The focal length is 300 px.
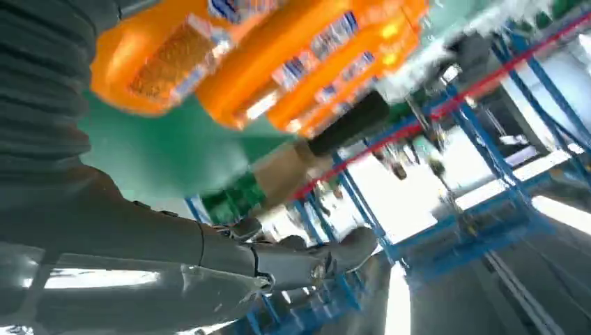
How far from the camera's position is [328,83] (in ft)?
1.509

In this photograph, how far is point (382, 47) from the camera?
0.425 m

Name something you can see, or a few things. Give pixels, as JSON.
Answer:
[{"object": "bottles", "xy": [244, 63]}]
